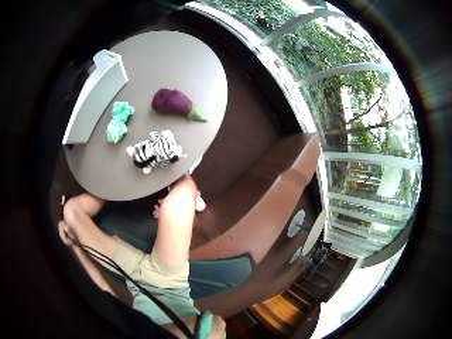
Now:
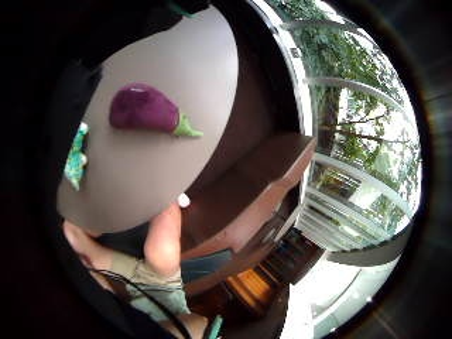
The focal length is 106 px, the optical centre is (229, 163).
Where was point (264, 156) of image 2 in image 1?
[272, 156]
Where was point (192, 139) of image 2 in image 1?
[202, 122]
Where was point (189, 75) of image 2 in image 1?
[197, 86]
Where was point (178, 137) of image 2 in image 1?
[192, 120]
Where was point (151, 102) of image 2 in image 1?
[176, 95]
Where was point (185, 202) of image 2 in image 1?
[201, 206]
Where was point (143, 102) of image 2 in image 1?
[171, 95]
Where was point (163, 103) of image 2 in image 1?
[182, 96]
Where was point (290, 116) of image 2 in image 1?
[289, 120]
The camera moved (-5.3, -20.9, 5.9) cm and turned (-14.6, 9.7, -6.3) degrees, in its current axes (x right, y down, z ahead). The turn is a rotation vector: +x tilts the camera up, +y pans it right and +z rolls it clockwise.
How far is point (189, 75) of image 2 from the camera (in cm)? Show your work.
In image 1: (197, 86)
Lens distortion: too large to triangulate
Depth by eye ≈ 19.3 cm
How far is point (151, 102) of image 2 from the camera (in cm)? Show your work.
In image 1: (176, 95)
Lens distortion: too large to triangulate
Depth by eye ≈ 14.0 cm
